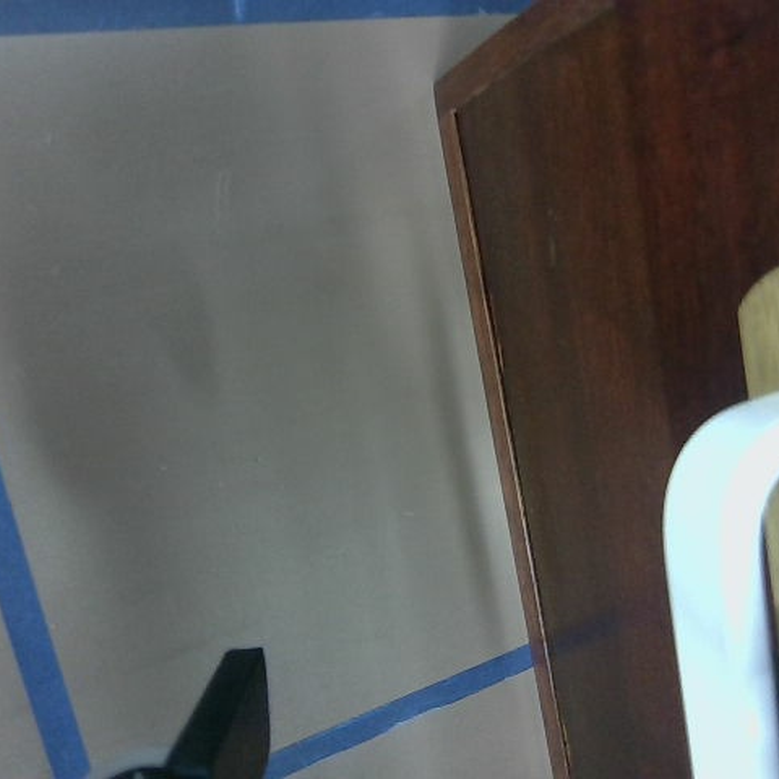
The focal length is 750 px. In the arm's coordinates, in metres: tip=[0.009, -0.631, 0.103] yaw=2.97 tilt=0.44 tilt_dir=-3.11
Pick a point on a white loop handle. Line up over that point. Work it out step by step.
White loop handle: pixel (737, 570)
Where the gripper would land: (341, 555)
Gap right in the image ≈ 0.020 m
Gap up in the image ≈ 0.029 m
Image right, in the arm's axes = (cos(yaw), sin(yaw)) = (cos(2.97), sin(2.97)) = (-0.985, 0.171)
Image up, in the arm's axes = (-sin(yaw), cos(yaw)) = (-0.171, -0.985)
Move = gap right * image right + gap up * image up = 0.020 * (-0.985, 0.171) + 0.029 * (-0.171, -0.985) = (-0.025, -0.025) m
Goal = tip + move = (0.009, -0.631) + (-0.025, -0.025) = (-0.016, -0.656) m
Length of the move = sqrt((-0.025)^2 + (-0.025)^2) = 0.035 m
Lined up to begin with (within 0.02 m)? 0.035 >= 0.02, so no
